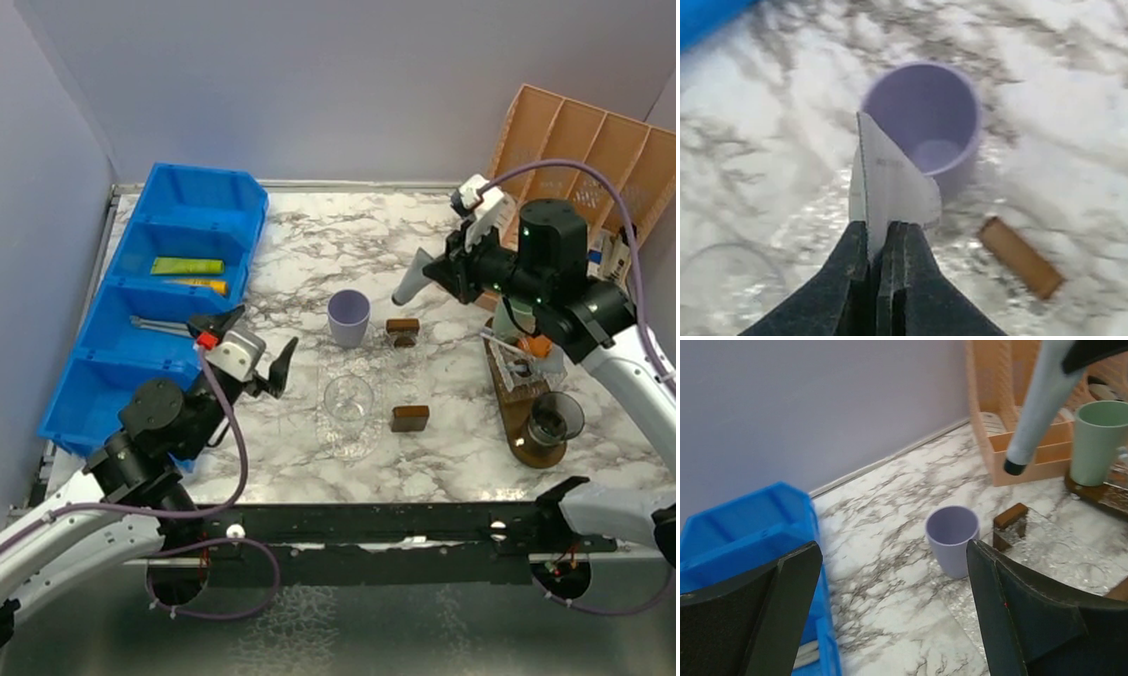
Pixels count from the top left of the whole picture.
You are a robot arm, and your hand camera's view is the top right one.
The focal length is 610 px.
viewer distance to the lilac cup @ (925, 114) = 430 mm
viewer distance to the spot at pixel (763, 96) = 521 mm
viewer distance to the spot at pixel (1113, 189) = 450 mm
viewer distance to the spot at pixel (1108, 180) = 453 mm
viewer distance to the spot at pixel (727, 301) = 469 mm
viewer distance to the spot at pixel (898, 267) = 109 mm
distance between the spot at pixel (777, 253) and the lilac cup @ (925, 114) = 161 mm
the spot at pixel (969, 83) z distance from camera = 375 mm
